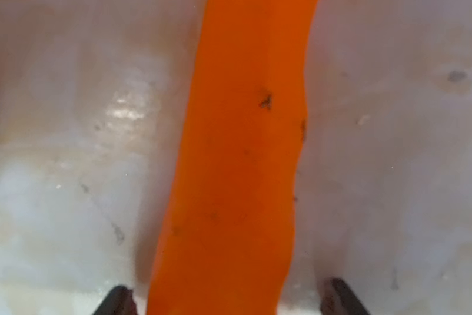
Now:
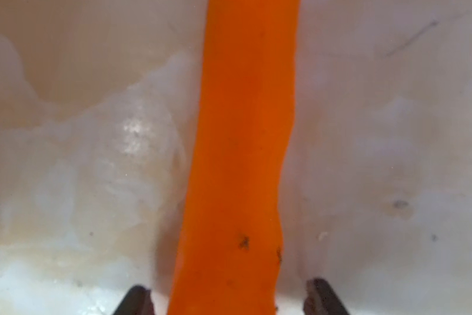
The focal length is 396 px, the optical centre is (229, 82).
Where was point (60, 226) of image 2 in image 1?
[62, 119]
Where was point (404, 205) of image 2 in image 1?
[461, 77]
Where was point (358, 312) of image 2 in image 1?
[403, 214]
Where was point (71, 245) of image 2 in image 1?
[74, 142]
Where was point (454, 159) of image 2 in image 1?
out of view
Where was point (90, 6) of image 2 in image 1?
out of view
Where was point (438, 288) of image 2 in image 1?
out of view
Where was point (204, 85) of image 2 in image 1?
out of view
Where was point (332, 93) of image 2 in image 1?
out of view
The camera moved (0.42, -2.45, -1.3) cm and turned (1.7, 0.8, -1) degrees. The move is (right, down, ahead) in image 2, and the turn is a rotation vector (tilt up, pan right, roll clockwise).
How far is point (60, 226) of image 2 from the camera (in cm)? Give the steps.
Same point in image 1: (62, 119)
Lens distortion: small, but non-square pixels can throw off triangulation
Estimated depth: about 10.0 cm
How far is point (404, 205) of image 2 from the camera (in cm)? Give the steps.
Same point in image 1: (461, 77)
Lens distortion: small, but non-square pixels can throw off triangulation
Estimated depth: about 9.3 cm
